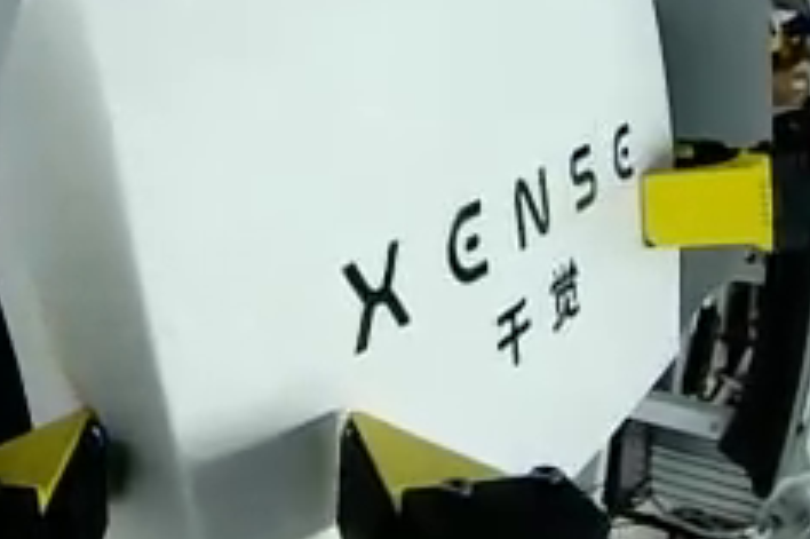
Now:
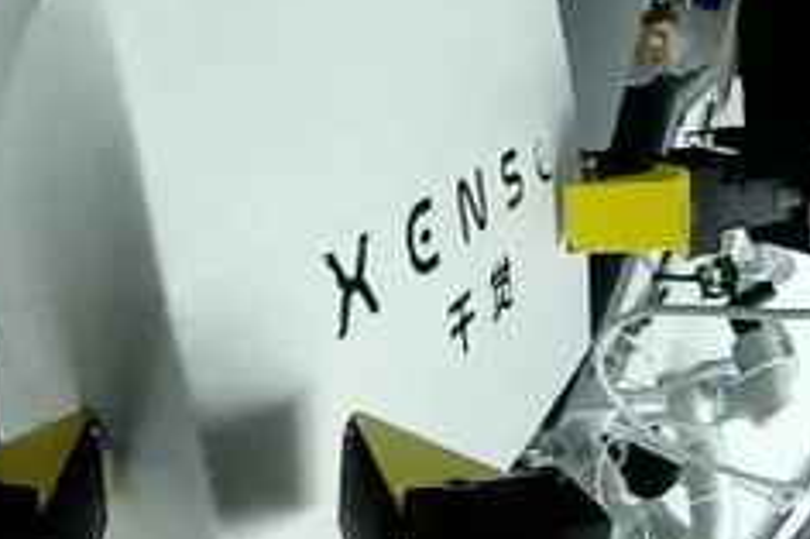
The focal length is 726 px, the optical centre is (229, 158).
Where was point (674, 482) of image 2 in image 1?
out of view
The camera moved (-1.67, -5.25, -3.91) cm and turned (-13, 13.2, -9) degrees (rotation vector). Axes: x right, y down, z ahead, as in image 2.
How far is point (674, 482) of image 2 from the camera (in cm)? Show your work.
Match in image 1: out of view, so can't triangulate
Depth by eye ~ 146.0 cm
